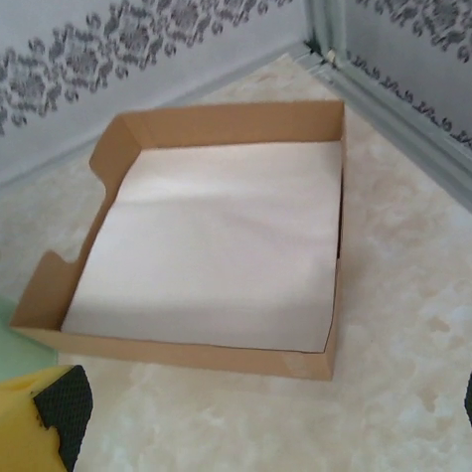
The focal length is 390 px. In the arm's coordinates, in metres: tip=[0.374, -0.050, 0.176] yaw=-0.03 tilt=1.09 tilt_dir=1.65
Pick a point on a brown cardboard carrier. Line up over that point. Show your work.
Brown cardboard carrier: at (302, 121)
Spot straight below the gripper: (336, 462)
Offset right in the picture: about -0.002 m
Offset up in the picture: about 0.252 m
Picture right, in the arm's axes = (cos(yaw), sin(yaw)) = (cos(-0.03), sin(-0.03)) = (1.000, -0.030)
Picture up, in the arm's axes = (-sin(yaw), cos(yaw)) = (0.030, 1.000)
Move = offset right * picture right + offset up * picture up = -0.002 * (1.000, -0.030) + 0.252 * (0.030, 1.000) = (0.006, 0.252) m
New position = tip + move = (0.374, -0.050) + (0.006, 0.252) = (0.380, 0.202) m
Length of the move = sqrt(0.006^2 + 0.252^2) = 0.252 m
Lined up already (within 0.02 m)? 0.252 >= 0.02, so no
